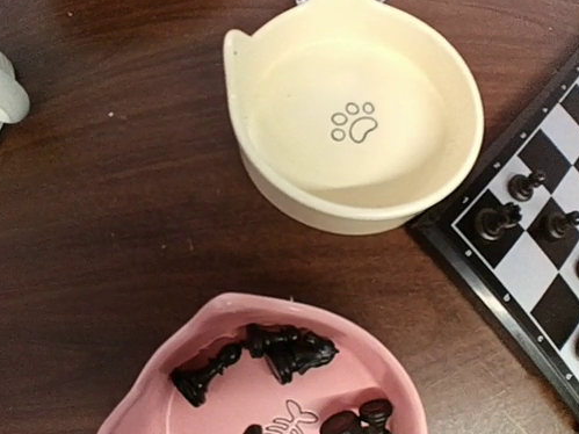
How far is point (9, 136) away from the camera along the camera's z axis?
0.697ft

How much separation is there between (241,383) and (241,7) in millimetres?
230

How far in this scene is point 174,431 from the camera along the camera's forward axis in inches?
6.36

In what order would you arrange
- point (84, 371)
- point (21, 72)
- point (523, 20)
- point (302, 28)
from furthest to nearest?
point (523, 20), point (21, 72), point (302, 28), point (84, 371)

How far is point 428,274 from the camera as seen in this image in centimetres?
19.5

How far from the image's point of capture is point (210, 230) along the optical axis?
0.199m

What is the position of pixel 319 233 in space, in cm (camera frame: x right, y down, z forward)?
(1.5, 0.9, 19.9)

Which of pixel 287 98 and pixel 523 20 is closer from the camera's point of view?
pixel 287 98

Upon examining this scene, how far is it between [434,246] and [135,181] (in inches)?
6.39

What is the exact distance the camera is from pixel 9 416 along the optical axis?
6.60 inches

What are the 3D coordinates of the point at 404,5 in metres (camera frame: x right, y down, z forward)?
(0.080, -0.153, 0.244)

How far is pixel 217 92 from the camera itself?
22.0cm

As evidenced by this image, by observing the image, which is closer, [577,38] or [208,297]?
[208,297]

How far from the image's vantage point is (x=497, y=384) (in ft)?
0.589

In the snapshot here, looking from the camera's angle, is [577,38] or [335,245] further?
[577,38]

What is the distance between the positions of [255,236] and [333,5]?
0.131 m

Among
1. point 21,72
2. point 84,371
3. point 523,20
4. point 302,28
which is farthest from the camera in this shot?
point 523,20

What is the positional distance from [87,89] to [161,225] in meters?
0.109

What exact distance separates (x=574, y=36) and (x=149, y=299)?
0.377 meters

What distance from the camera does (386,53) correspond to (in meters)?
0.214

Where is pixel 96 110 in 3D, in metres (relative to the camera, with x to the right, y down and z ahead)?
(-0.119, -0.067, 0.217)

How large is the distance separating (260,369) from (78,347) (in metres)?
0.101

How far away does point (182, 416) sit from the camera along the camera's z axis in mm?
164
